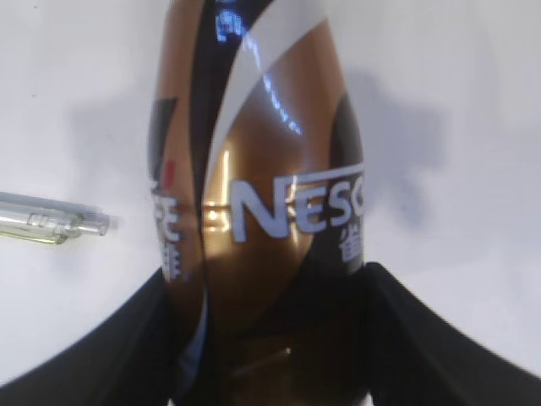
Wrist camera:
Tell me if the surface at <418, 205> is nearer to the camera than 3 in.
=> no
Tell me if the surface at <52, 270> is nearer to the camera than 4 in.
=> no
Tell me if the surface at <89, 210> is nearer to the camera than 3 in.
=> no
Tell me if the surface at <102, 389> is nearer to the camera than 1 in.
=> no
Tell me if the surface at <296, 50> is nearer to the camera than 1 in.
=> no
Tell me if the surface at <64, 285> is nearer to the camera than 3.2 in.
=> no
